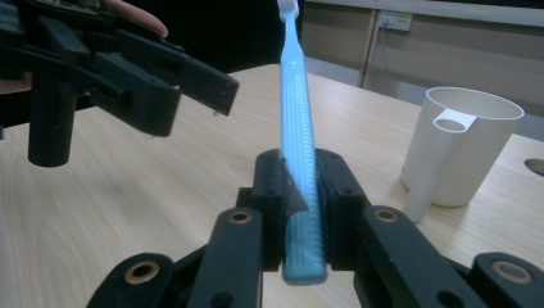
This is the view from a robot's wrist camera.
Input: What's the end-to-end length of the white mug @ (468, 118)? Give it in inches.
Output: About 4.6 inches.
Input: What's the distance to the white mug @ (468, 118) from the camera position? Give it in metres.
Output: About 0.212 metres.
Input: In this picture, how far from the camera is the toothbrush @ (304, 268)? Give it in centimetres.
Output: About 7.1 centimetres.
